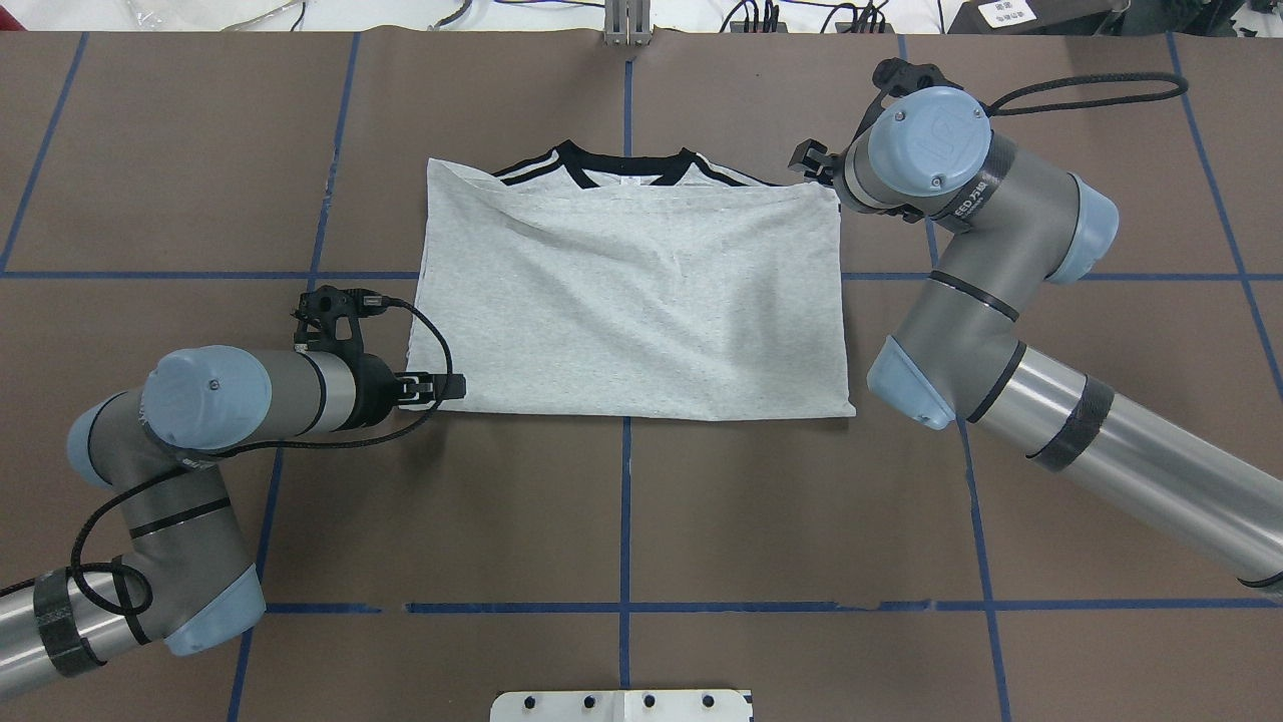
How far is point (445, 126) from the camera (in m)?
0.978
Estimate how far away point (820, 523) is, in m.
0.792
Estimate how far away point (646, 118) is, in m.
0.985
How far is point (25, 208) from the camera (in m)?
0.924
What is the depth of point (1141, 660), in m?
0.743
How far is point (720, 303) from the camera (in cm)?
88.2
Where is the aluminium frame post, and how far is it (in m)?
(625, 22), 0.991 m
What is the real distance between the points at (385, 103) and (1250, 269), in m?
1.174
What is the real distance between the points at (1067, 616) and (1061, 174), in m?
0.500
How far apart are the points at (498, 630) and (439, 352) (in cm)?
32.4
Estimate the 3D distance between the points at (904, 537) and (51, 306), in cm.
106.3
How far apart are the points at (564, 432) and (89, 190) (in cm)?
72.3
